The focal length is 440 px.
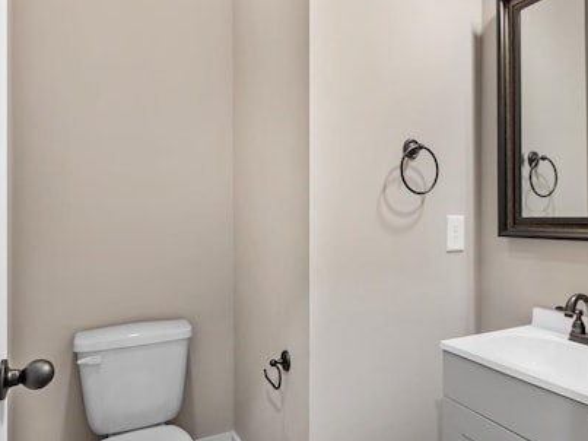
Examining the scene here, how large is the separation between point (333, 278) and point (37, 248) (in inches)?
49.1

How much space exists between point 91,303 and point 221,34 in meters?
1.35

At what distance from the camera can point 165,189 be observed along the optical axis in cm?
209

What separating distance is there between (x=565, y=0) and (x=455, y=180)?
67 cm

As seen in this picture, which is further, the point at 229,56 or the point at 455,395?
the point at 229,56

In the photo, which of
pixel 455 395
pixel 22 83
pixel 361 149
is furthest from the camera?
pixel 22 83

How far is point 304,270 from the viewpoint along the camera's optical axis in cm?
142

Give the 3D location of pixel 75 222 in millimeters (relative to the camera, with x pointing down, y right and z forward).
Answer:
(12, -898, 1957)

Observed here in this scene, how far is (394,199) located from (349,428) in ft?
2.56

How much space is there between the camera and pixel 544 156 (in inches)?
56.6

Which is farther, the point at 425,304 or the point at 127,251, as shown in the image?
the point at 127,251

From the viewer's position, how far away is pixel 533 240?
147 centimetres

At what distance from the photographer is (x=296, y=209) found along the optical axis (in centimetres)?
148

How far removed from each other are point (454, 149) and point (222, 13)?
4.28 feet

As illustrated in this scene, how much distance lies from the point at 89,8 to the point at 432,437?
7.21 ft

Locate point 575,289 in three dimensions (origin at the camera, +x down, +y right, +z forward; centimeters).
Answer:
(22, 90, 132)

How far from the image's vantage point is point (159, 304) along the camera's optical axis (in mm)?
2076

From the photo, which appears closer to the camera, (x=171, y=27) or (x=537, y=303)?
(x=537, y=303)

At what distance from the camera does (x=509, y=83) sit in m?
1.52

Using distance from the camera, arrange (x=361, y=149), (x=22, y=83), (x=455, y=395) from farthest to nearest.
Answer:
(x=22, y=83)
(x=361, y=149)
(x=455, y=395)

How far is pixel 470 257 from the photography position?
5.49 ft

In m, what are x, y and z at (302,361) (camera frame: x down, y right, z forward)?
(0.46, 0.03, 1.43)

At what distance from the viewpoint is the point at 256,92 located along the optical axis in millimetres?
1873
